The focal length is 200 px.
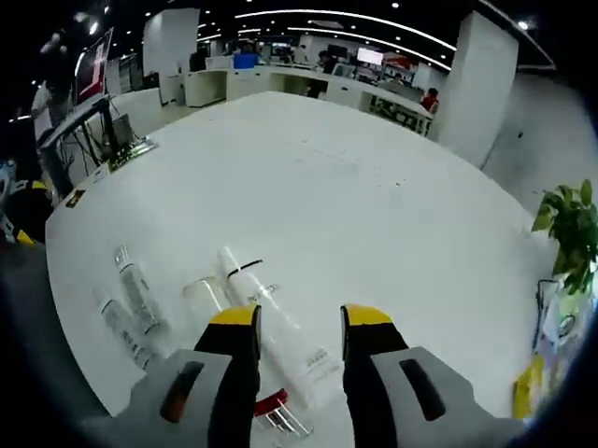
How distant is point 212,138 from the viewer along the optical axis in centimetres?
42.4

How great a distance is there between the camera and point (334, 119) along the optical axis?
2.014 ft

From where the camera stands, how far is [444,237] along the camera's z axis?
285 mm

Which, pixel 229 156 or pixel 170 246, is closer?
pixel 170 246

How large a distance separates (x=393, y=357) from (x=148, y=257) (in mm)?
272

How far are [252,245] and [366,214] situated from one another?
179 millimetres

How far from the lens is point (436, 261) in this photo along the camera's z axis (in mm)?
246

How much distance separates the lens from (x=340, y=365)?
0.149 meters

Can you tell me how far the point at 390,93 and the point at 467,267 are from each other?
8.794ft

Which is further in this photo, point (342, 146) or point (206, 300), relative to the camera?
point (342, 146)

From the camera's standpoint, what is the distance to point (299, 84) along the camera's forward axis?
106.15 inches

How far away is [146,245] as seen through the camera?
0.207m

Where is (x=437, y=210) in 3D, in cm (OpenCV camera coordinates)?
(28.2, -2.0, 33.7)

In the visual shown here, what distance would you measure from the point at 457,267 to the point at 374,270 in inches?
6.54

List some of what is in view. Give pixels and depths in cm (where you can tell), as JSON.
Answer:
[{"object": "white bottle", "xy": [280, 341], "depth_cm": 16.1}, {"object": "clear cap", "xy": [204, 293]}]

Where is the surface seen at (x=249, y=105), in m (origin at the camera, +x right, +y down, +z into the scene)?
(-0.197, -0.446, 0.654)

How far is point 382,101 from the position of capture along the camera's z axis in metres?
3.641

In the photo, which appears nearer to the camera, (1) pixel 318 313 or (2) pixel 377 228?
(1) pixel 318 313
